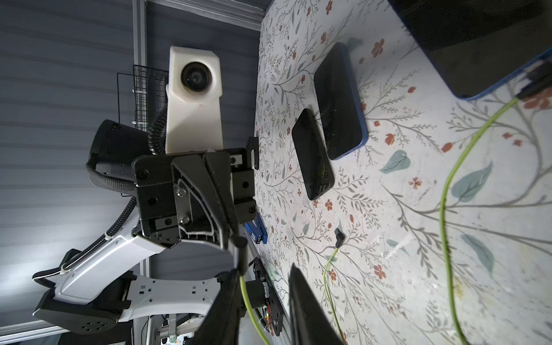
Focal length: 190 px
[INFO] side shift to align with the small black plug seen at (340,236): Right: 10 centimetres
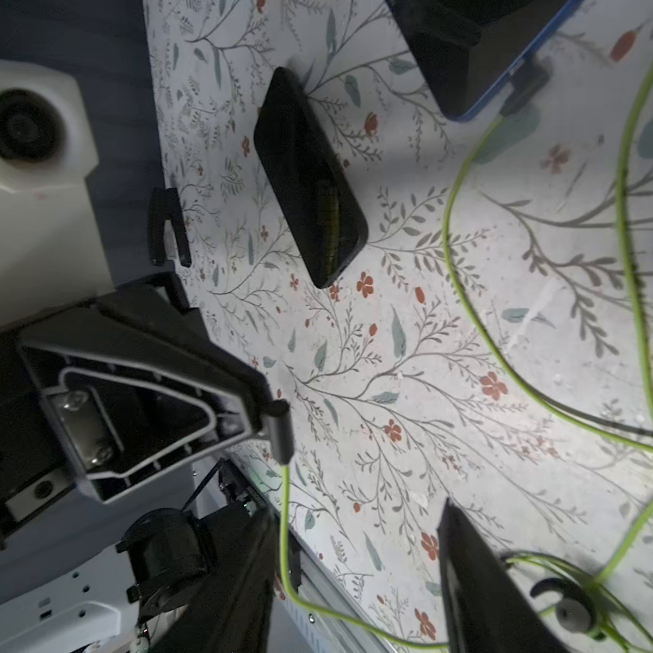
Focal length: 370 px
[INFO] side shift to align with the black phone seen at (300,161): Left: 5 centimetres
